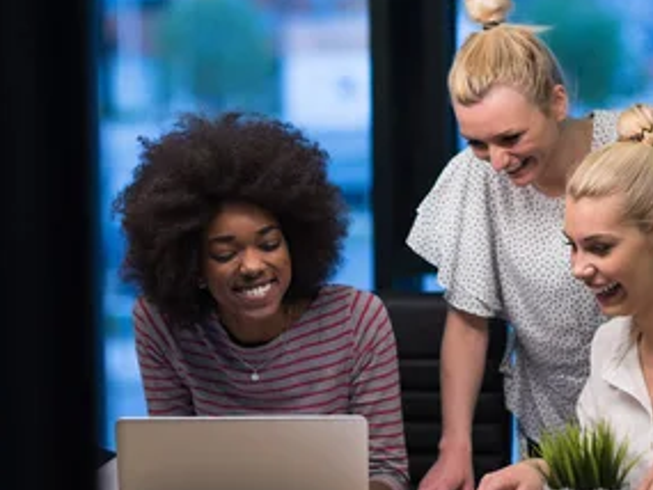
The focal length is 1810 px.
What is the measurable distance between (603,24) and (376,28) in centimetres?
51

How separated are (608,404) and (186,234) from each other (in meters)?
0.63

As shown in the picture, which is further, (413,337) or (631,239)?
(413,337)

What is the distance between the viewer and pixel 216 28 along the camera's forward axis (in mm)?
4427

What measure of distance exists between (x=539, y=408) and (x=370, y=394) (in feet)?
1.49

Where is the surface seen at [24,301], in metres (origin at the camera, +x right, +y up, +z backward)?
(-0.05, -0.01, -0.28)

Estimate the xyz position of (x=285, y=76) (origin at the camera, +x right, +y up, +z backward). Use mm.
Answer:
(-98, 401, -4333)

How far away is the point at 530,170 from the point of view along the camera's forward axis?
276 cm

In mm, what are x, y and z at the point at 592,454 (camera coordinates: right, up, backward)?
(287, -226, -1952)

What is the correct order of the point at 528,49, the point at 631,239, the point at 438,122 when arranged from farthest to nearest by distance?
the point at 438,122 > the point at 528,49 > the point at 631,239

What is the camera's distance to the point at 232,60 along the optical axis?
4405 millimetres

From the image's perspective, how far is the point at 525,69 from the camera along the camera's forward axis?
2.70 m

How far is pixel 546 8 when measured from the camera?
13.5 feet

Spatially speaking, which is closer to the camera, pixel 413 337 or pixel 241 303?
pixel 241 303

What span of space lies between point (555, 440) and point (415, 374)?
99 cm

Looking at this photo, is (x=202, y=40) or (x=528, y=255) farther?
(x=202, y=40)

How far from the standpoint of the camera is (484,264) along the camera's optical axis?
2879mm

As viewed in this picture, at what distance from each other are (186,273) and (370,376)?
0.96 ft

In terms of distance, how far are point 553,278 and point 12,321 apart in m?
2.59

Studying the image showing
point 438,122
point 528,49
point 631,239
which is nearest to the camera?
point 631,239

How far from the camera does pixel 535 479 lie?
220 cm

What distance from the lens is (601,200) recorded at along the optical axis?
7.59 feet

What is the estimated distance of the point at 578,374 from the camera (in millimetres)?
2831
